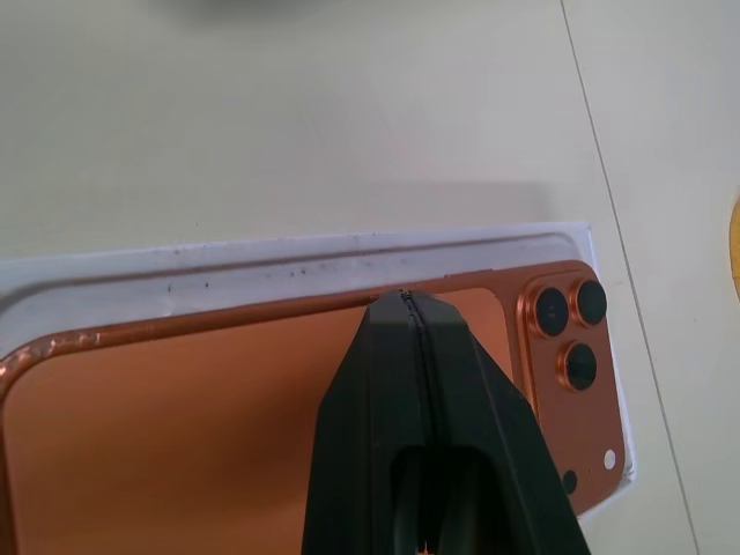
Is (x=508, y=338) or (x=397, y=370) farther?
(x=508, y=338)

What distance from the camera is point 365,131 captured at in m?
0.151

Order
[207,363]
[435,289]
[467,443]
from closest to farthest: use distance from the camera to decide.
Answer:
[467,443]
[207,363]
[435,289]

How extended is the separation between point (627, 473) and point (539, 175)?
0.122 metres

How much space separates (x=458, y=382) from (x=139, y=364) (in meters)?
0.054

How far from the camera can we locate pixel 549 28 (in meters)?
0.207

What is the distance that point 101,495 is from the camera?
0.074m

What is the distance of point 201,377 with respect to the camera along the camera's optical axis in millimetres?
82

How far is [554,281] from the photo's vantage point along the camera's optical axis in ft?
0.466

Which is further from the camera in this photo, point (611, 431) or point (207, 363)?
point (611, 431)

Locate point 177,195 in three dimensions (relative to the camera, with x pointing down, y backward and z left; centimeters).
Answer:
(-2.2, -12.1, 5.0)

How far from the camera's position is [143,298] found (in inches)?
3.47

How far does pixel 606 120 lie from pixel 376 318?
204 millimetres

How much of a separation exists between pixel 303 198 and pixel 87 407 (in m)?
0.083

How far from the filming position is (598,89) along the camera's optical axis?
22.2 centimetres

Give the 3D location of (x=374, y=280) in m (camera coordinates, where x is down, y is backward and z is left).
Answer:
(0.001, -0.115, -0.002)

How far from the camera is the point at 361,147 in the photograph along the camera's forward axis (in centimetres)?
14.9

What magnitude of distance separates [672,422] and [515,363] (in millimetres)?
160

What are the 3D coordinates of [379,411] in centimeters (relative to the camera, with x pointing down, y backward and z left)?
(1.8, -6.0, -0.2)

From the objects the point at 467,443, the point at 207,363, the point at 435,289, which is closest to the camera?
the point at 467,443

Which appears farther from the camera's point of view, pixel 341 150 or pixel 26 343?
pixel 341 150

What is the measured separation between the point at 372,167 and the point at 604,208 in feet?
0.422

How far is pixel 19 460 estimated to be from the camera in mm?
70
